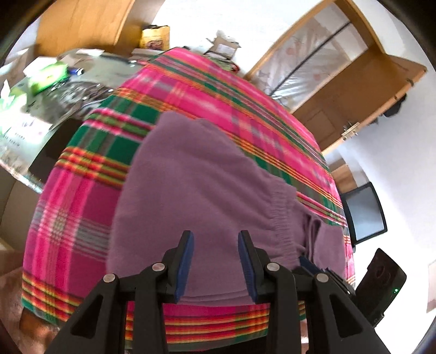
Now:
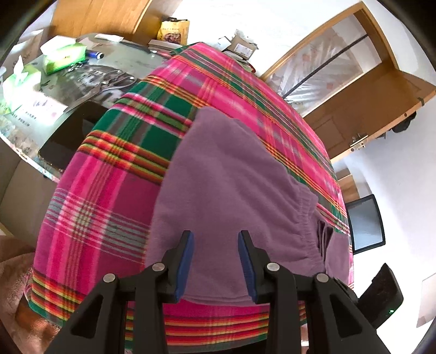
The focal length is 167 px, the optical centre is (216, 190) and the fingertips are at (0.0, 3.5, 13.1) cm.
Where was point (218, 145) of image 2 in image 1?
[176, 146]
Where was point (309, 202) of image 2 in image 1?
[285, 195]
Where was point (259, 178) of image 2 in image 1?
[223, 174]
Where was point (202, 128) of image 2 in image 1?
[160, 132]
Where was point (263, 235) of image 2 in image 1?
[228, 232]
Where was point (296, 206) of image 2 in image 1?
[269, 200]
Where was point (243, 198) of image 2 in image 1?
[205, 196]
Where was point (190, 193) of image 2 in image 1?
[144, 194]
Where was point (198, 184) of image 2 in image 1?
[154, 186]
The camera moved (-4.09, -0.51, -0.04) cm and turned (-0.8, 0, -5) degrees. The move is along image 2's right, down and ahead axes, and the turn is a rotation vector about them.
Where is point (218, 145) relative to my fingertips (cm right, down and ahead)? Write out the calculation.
Match in image 1: (176, 146)
Lens distortion: small
With the camera's turn undone = (176, 146) rotated by (0.8, 0, 5) degrees = (180, 140)
Parallax in x = 180 − 218 = -38 px
Pixels from centre = 180 − 216 = -36 px
Depth = (focal length × move right − pixels from centre × move ahead) / parallax = (167 × (-4.09) − (-36) × (-0.04)) / (-38) = (-683.03 − 1.44) / (-38) = -684.47 / (-38) = 18.0 cm
Right of the camera ≈ 0.3 cm
Down from the camera ≈ -5.0 cm
Offset = (right, down, depth) − fingertips = (0.3, -5.0, 18.0) − (0.0, 3.5, 13.1) = (0.3, -8.5, 4.9) cm
Between the fingers? no
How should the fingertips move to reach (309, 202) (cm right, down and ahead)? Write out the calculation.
Match in image 1: (285, 195)
Lens distortion: too large to triangulate
Depth ≈ 21.8 cm
Right of the camera ≈ 13.8 cm
Down from the camera ≈ 1.7 cm
Offset = (right, down, depth) − fingertips = (13.8, 1.7, 21.8) − (0.0, 3.5, 13.1) = (13.8, -1.8, 8.7) cm
Between the fingers? no
